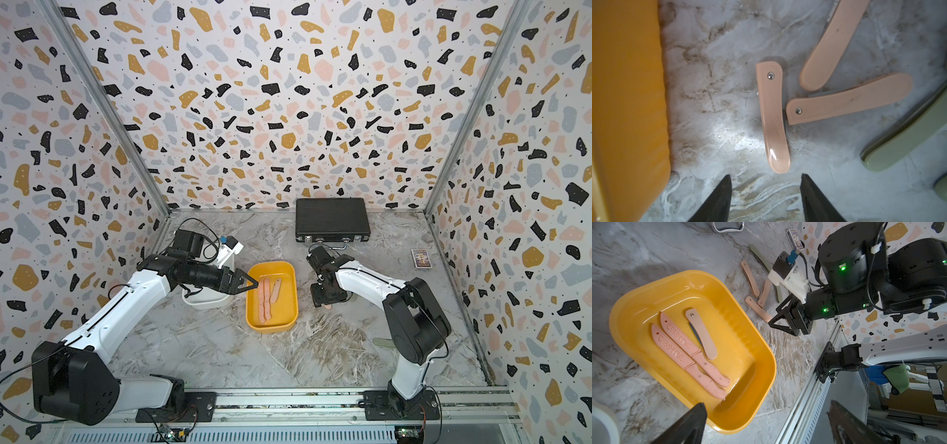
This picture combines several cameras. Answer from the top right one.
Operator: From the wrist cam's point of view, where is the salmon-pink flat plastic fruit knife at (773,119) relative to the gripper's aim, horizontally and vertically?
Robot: 0.5 cm right, then 3.2 cm up
